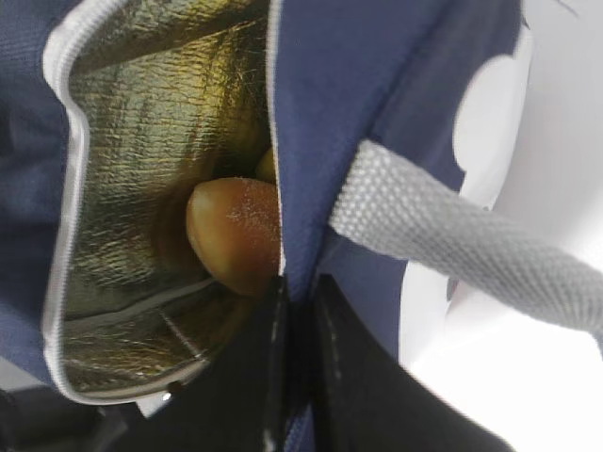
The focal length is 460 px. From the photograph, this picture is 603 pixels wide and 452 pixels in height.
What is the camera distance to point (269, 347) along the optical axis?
0.273 feet

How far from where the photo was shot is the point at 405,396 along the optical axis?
0.224ft

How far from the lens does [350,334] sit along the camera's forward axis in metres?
0.087

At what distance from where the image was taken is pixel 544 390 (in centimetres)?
28.2

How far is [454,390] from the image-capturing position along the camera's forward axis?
31.6 centimetres

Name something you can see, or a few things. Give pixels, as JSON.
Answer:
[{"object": "bread", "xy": [236, 236]}]

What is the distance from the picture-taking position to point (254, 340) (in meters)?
0.085

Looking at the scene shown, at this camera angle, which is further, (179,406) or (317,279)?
(317,279)

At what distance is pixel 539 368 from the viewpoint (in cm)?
28.4

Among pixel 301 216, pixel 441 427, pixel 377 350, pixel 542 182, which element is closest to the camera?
pixel 441 427

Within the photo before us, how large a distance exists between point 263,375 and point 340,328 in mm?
20

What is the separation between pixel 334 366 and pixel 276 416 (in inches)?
0.62

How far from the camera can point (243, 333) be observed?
8.8 cm

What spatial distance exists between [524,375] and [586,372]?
3.5cm

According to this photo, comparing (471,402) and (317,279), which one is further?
(471,402)

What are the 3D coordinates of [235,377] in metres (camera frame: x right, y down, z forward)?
(-0.011, 0.027, 0.074)

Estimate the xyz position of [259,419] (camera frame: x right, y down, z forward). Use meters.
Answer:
(-0.006, 0.028, 0.062)
